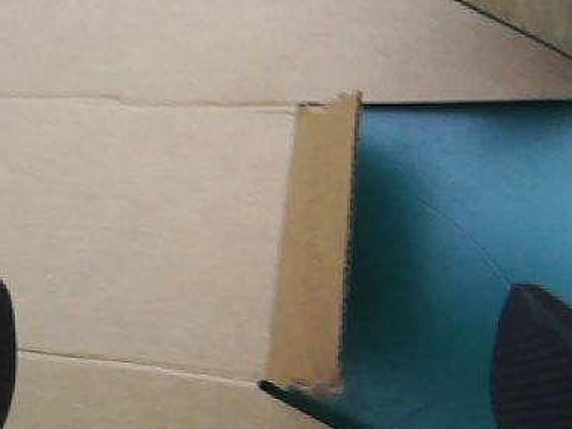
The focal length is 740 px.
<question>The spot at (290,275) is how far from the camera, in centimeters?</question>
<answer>Approx. 25.1 cm</answer>
